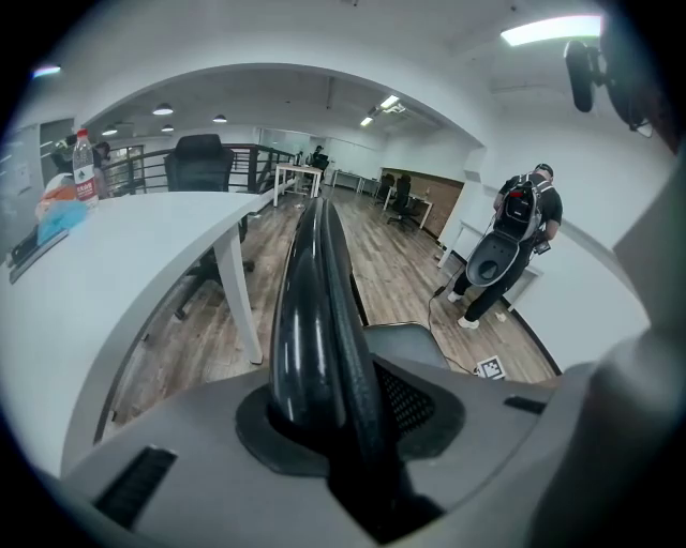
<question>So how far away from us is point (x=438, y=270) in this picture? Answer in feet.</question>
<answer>7.3 ft</answer>
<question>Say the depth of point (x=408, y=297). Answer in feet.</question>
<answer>5.1 ft</answer>
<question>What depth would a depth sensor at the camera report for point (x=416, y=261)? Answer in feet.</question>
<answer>7.4 ft</answer>
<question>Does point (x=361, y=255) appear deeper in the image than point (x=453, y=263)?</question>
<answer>No</answer>
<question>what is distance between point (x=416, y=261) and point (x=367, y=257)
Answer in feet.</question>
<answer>2.7 ft</answer>
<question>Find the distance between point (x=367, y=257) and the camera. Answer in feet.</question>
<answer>6.6 ft</answer>
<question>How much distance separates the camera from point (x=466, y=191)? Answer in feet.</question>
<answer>8.3 ft</answer>
